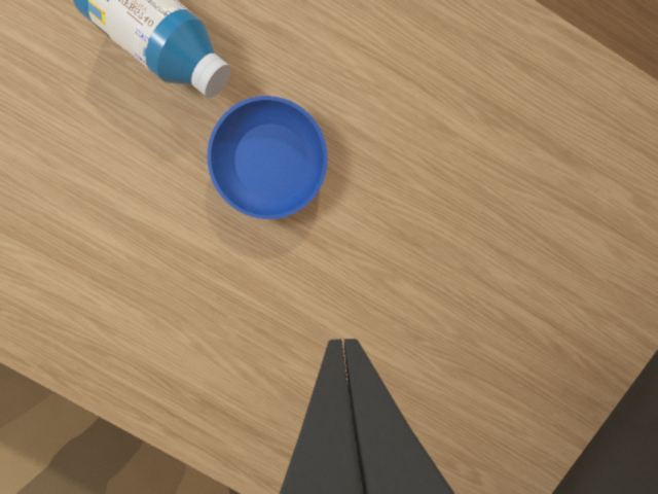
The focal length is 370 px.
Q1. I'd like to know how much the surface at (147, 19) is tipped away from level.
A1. 1 deg.

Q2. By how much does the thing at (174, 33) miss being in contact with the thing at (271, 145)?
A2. 2 centimetres.

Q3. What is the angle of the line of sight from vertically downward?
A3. 7 deg.

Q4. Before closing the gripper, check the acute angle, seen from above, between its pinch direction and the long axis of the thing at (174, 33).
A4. 41 deg.

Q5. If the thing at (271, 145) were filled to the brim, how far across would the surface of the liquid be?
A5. 9 centimetres.

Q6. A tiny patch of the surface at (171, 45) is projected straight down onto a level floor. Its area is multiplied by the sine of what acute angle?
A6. 57 deg.

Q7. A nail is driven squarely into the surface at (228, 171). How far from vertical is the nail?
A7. 37 deg.

